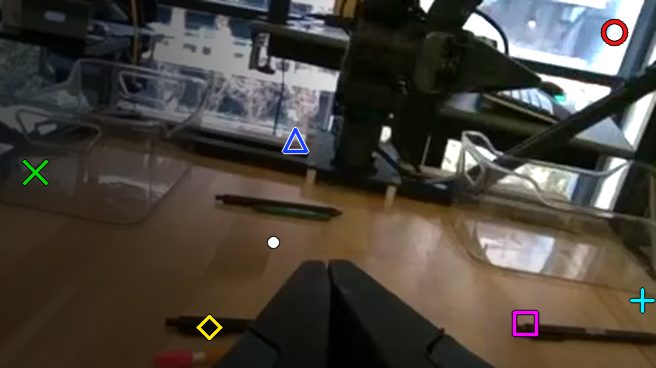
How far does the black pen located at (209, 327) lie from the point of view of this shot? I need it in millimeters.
422
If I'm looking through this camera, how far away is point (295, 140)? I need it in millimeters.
918
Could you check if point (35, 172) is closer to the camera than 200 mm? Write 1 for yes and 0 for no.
0
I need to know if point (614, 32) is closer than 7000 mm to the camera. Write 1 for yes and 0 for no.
1
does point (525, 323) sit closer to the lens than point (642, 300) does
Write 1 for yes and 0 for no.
1
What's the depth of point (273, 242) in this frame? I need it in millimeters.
597
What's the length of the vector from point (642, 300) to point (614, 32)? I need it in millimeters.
2691
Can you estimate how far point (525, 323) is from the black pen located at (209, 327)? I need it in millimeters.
293
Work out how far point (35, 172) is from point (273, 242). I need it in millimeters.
252
